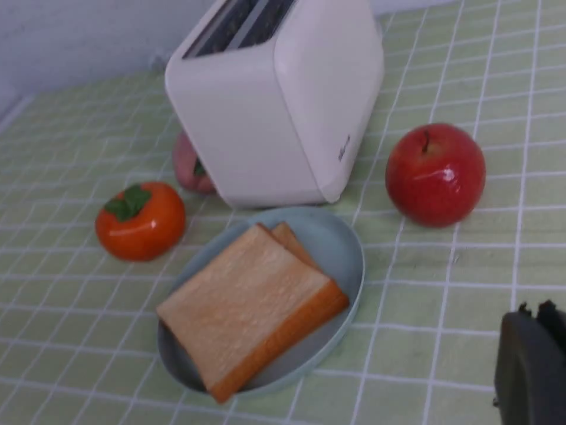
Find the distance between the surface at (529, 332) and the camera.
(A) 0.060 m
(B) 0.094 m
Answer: B
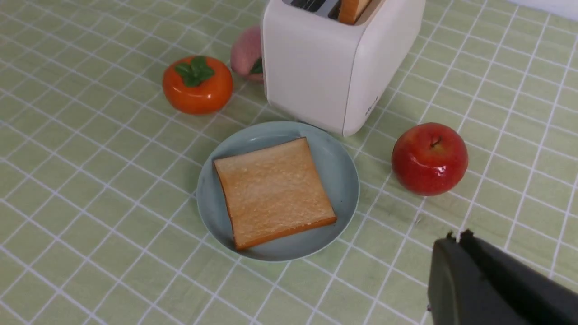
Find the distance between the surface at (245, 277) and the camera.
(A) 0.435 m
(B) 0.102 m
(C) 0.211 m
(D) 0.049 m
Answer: A
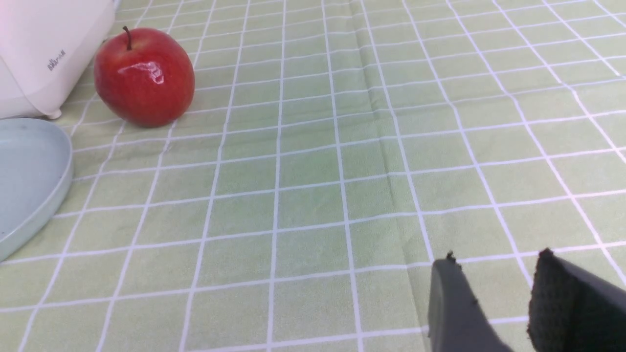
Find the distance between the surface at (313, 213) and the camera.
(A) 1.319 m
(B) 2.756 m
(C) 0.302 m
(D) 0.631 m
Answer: C
